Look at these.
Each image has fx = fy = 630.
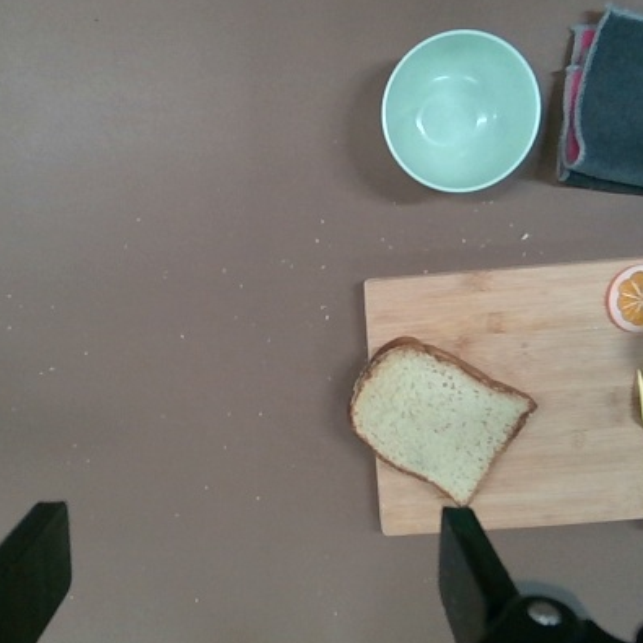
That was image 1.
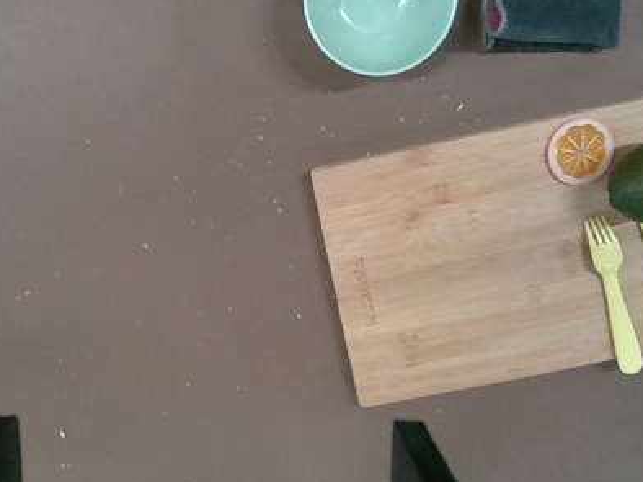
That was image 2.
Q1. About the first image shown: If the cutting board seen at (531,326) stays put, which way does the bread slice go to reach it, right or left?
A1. right

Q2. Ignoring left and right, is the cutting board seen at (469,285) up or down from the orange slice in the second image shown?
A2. down

